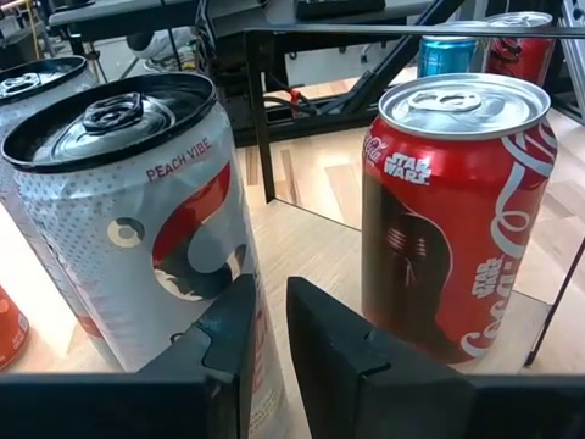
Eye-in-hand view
Operator: Would turning the camera to the right make the red cola can near <460, 142> drift toward the edge of the frame?
Robot: No.
Operator: Excluding the object nearer the left edge of the view, which one remains, the red cola can near <460, 142> or the silver can near <122, 157>?
Robot: The red cola can.
